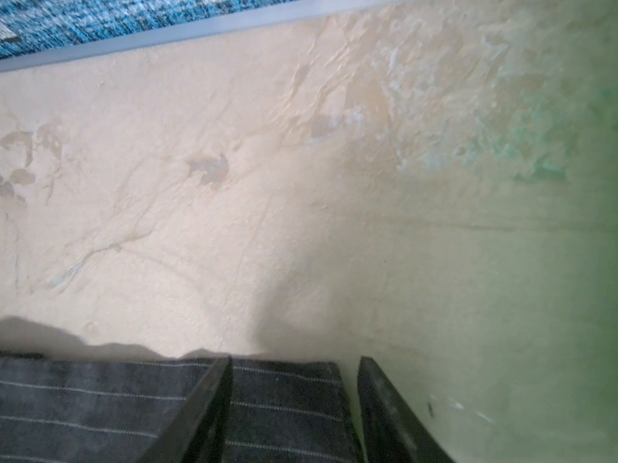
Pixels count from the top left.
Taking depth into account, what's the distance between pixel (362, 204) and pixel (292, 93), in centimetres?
6.0
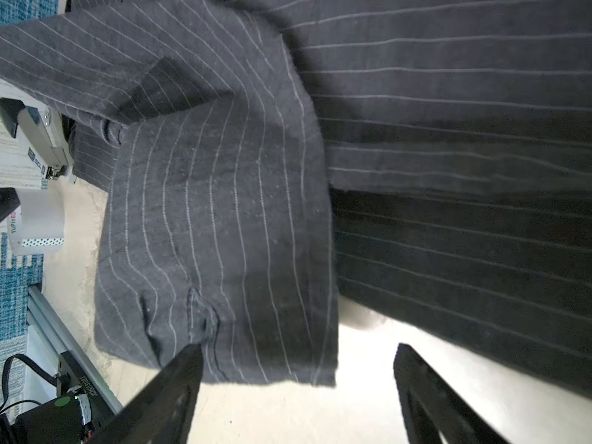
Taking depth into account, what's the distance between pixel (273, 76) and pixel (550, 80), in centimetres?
11.4
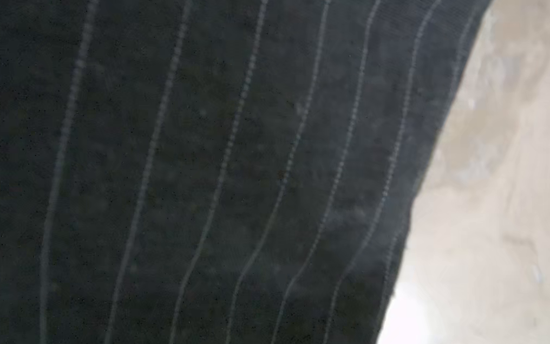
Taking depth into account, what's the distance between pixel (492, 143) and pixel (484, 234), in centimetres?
3.2
